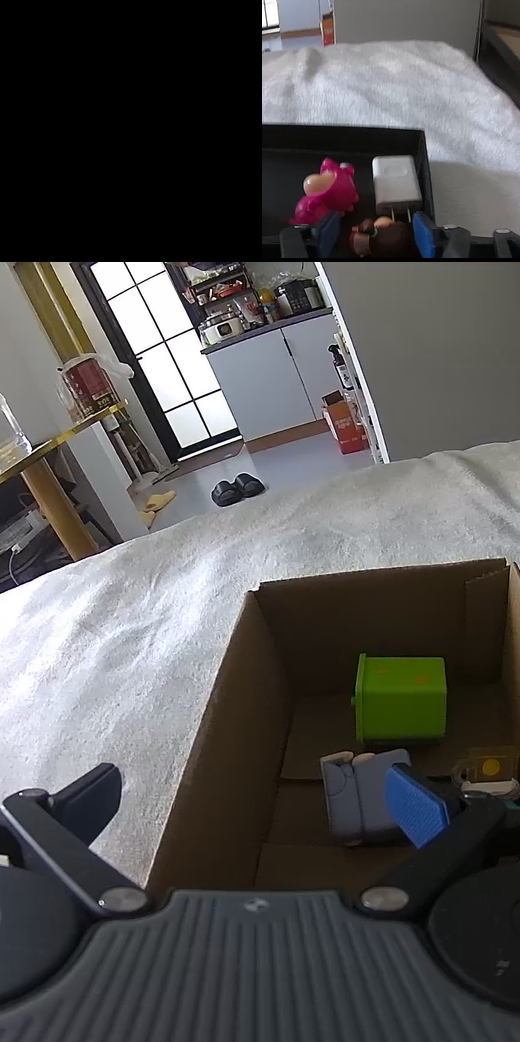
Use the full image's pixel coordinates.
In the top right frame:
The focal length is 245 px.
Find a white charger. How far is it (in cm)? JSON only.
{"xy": [397, 185], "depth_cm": 17.8}
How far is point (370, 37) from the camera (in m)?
1.30
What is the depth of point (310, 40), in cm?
211.2
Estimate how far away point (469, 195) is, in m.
0.19
